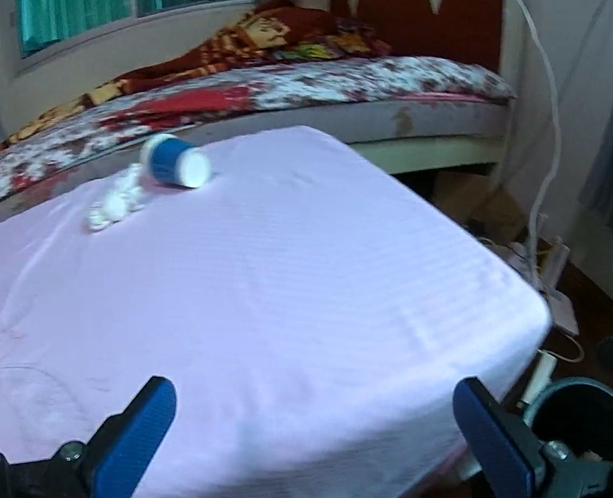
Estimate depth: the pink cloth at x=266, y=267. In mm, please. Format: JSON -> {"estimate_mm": 267}
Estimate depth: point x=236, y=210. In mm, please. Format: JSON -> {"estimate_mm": 351}
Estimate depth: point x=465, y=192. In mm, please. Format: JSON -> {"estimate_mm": 995}
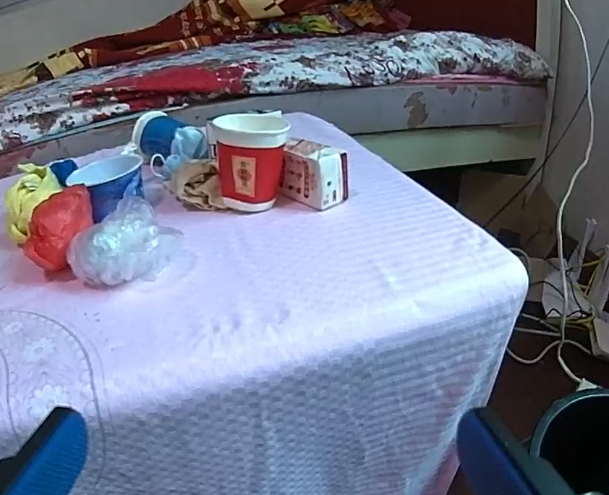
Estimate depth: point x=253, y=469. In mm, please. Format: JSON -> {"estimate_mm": 301}
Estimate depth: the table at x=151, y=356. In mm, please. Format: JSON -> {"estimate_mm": 258}
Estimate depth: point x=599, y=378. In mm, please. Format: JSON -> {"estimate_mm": 737}
